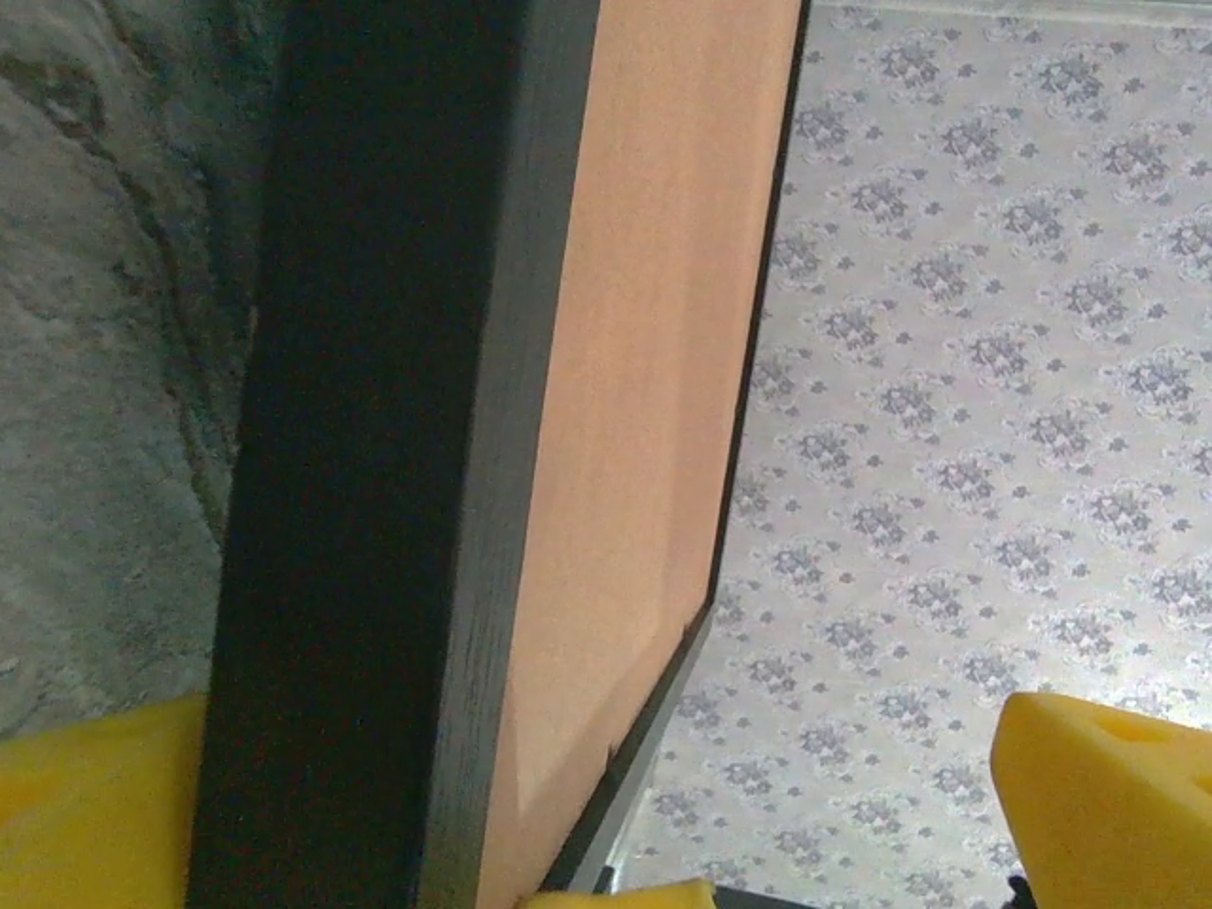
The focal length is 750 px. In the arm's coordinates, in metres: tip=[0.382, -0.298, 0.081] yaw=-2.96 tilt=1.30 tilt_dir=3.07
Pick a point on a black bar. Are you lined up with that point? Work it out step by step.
Black bar: at (427, 142)
Where the gripper would land, going straight down: (204, 621)
Gap right in the picture ~ 0.016 m
Gap up in the picture ~ 0.065 m
Picture right, in the arm's axes = (cos(yaw), sin(yaw)) = (cos(-2.96), sin(-2.96)) = (-0.984, -0.181)
Picture up, in the arm's axes = (-sin(yaw), cos(yaw)) = (0.181, -0.984)
Move = gap right * picture right + gap up * picture up = 0.016 * (-0.984, -0.181) + 0.065 * (0.181, -0.984) = (-0.004, -0.067) m
Target = tip + move = (0.382, -0.298) + (-0.004, -0.067) = (0.378, -0.365) m
Length of the move = sqrt((-0.004)**2 + (-0.067)**2) = 0.067 m
Lined up (within 0.02 m)? 0.067 >= 0.02, so no
